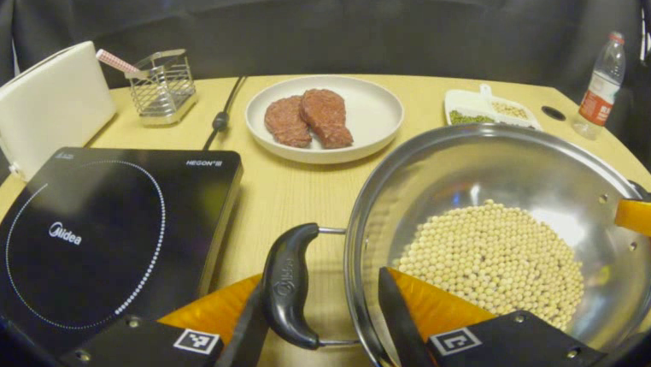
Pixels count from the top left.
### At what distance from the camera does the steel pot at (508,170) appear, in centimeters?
22 cm

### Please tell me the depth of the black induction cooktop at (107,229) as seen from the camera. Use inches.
6 in

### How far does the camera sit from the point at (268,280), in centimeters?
13 cm

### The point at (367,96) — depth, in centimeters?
41 cm

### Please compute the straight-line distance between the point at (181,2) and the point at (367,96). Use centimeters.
45 cm

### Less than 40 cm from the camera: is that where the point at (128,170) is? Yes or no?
yes

